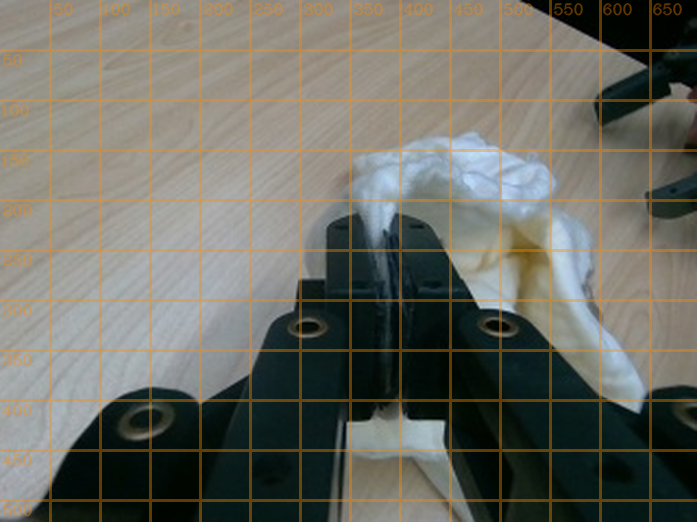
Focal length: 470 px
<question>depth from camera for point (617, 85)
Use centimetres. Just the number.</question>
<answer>29.6</answer>
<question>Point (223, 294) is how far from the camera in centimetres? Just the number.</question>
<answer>19.4</answer>
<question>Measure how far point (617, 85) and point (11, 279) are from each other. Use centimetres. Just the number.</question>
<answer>34.1</answer>
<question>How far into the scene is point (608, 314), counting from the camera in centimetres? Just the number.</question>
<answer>22.3</answer>
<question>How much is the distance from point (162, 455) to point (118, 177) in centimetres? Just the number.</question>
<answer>19.4</answer>
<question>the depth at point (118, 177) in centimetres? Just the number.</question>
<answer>21.8</answer>
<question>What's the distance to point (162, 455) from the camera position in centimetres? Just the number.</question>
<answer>5.5</answer>
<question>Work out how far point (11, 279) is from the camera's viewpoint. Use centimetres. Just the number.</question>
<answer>18.1</answer>
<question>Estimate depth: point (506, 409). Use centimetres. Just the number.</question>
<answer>5.9</answer>
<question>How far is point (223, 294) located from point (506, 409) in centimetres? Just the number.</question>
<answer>15.2</answer>
